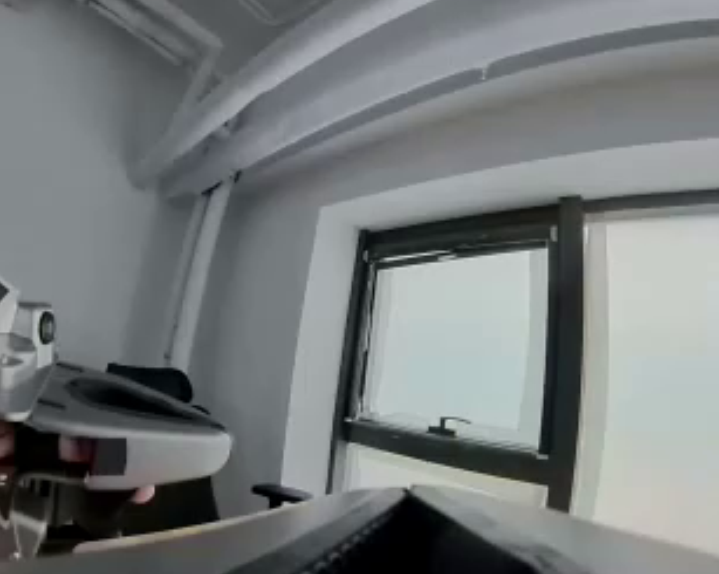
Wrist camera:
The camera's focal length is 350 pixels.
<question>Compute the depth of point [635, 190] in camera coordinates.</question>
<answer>~90.7 centimeters</answer>
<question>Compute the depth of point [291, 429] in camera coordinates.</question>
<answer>~127.6 centimeters</answer>
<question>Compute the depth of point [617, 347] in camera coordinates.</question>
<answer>~92.5 centimeters</answer>
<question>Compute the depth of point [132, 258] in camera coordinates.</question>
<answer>~191.1 centimeters</answer>
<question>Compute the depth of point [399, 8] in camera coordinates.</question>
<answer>~85.0 centimeters</answer>
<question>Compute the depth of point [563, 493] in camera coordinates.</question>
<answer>~82.6 centimeters</answer>
